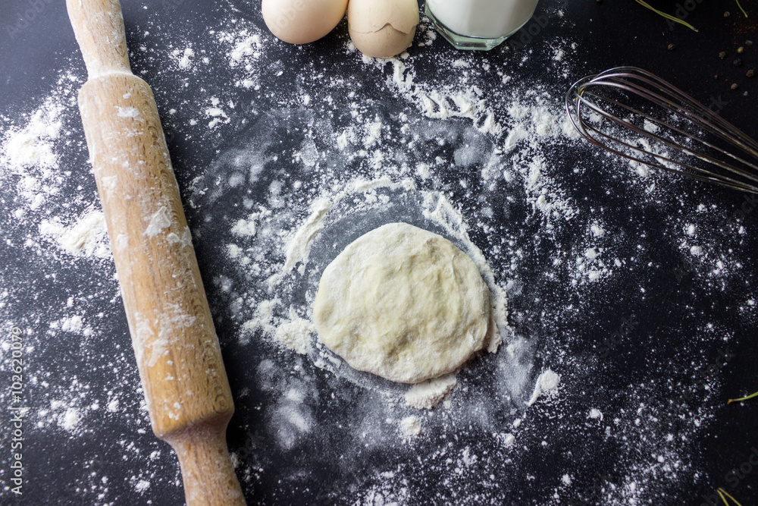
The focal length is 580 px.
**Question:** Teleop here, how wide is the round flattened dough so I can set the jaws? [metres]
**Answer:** 0.103 m

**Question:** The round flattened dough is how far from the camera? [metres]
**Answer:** 0.342 m

